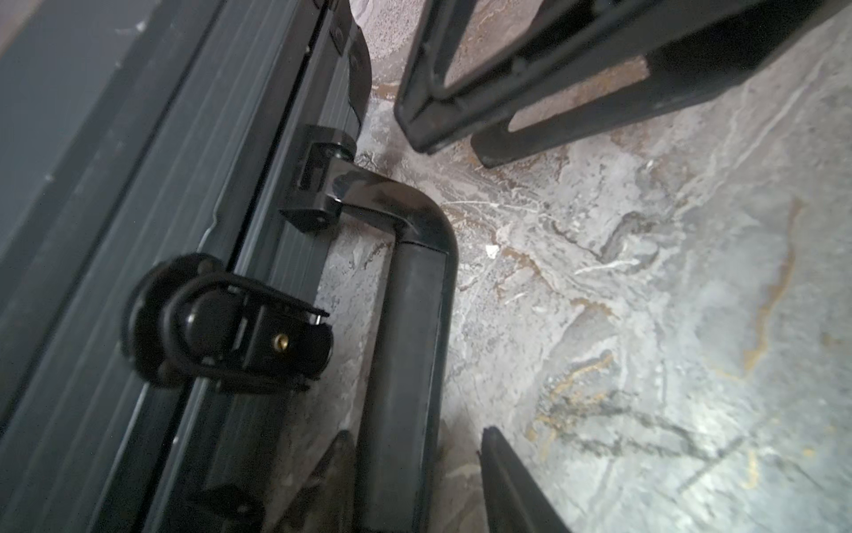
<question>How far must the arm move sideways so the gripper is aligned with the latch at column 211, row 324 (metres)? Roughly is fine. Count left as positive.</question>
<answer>0.05</answer>
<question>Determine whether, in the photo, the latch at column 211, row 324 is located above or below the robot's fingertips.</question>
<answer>above</answer>
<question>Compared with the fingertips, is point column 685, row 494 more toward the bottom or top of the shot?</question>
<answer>bottom</answer>
